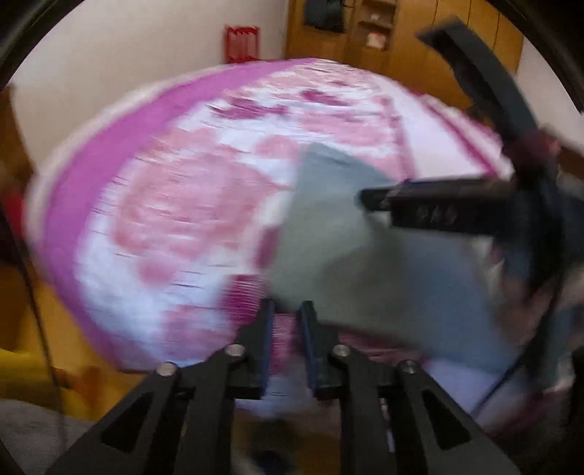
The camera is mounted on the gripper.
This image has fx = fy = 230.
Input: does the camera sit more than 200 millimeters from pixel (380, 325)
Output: No.
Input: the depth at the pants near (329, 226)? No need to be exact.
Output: About 159 millimeters.
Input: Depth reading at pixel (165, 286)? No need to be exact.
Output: About 123 millimeters.
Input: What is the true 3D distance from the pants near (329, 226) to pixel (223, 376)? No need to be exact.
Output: About 124 millimeters.
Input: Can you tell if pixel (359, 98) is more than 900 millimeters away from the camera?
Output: No.
